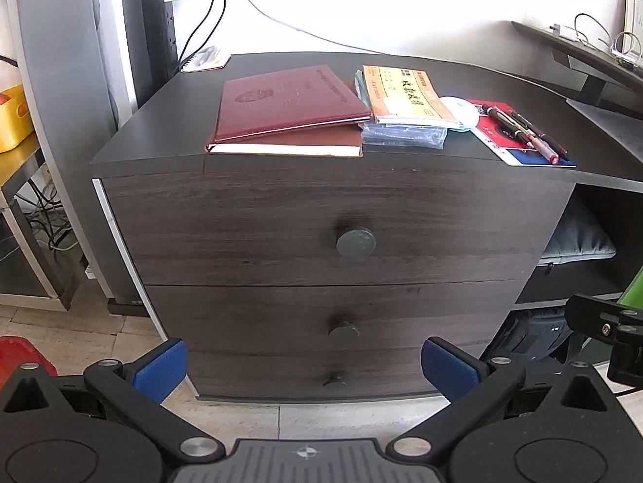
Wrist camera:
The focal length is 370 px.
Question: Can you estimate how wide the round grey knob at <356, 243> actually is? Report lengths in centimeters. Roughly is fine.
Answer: 4 centimeters

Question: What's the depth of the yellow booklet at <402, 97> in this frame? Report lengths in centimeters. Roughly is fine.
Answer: Around 36 centimeters.

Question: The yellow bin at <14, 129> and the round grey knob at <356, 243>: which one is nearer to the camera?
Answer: That would be the round grey knob.

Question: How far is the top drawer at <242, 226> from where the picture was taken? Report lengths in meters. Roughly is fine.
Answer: The camera is 0.40 meters from the top drawer at <242, 226>.

